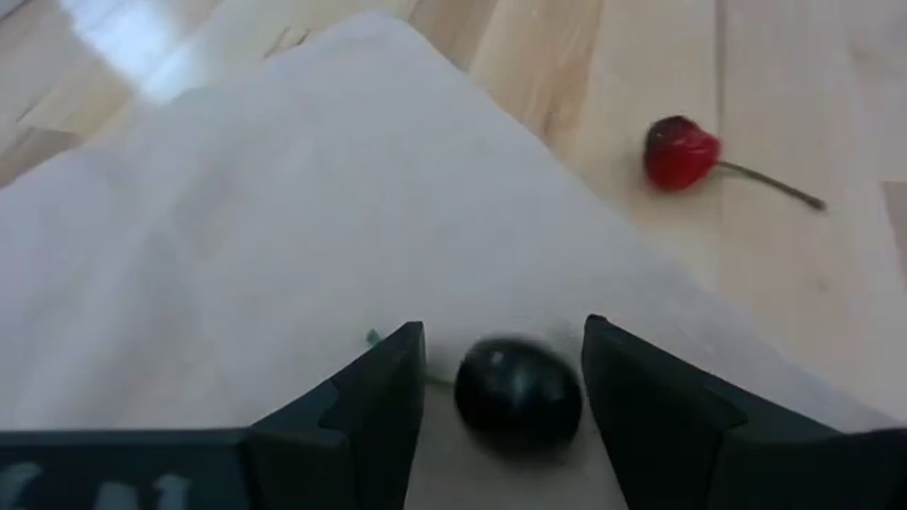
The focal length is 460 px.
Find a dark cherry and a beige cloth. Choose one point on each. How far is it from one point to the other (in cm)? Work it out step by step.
Dark cherry: at (517, 395), depth ≈ 8.9 cm
Beige cloth: at (329, 203), depth ≈ 14.4 cm
Offset across the image ≈ 6.8 cm
Depth offset = 14.4 - 8.9 = 5.5 cm
Straight-line distance = √(offset across the image² + depth offset²) = √(6.8² + 5.5²) = 8.7 cm
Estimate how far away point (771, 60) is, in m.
0.17
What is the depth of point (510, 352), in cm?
9.4
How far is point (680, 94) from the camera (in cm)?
16.0
